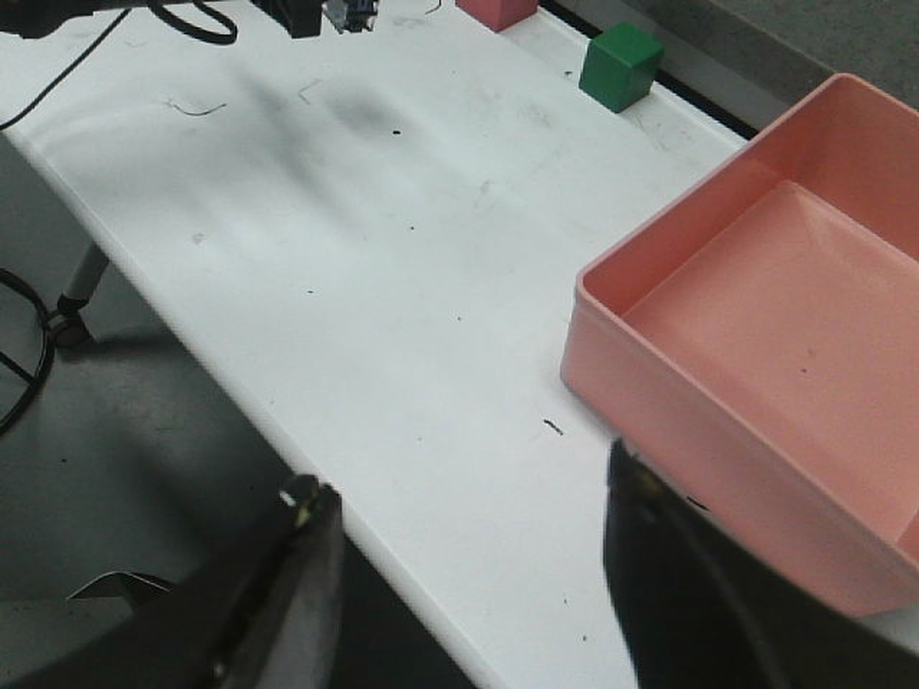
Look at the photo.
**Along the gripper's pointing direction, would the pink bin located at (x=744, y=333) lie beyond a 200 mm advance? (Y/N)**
Y

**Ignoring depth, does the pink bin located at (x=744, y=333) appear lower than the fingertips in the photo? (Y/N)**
N.

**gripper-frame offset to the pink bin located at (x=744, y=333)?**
Move the gripper 20.0 cm to the right, 11.0 cm down and 37.6 cm forward.

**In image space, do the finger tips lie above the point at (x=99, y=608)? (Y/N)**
Y.

